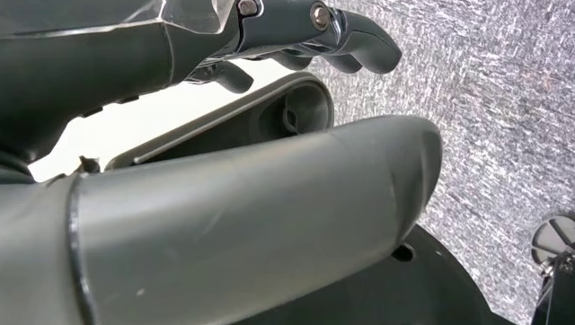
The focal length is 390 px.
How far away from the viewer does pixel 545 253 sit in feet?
1.58

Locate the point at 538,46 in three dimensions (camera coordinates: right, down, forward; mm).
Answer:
(303, -140, 463)

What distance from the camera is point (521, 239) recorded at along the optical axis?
0.53m

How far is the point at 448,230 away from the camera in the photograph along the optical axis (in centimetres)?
65.1

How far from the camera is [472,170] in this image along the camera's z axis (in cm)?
58.5

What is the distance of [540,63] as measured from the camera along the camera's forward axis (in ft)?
1.53

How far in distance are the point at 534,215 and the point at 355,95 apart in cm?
41.4

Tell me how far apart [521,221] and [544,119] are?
5.65 inches

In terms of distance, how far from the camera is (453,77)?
583 millimetres

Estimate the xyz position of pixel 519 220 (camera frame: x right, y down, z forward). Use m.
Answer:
(0.321, 0.080, 0.530)

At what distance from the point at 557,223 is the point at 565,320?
0.459 ft

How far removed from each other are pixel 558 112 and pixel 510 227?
17.4cm

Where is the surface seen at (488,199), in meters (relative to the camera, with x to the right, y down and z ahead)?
(0.297, 0.055, 0.569)

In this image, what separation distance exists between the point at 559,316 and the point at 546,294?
3.7 cm

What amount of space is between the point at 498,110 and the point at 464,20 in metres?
0.14

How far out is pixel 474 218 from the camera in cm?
59.8

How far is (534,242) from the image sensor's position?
19.68 inches

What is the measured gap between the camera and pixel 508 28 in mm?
492
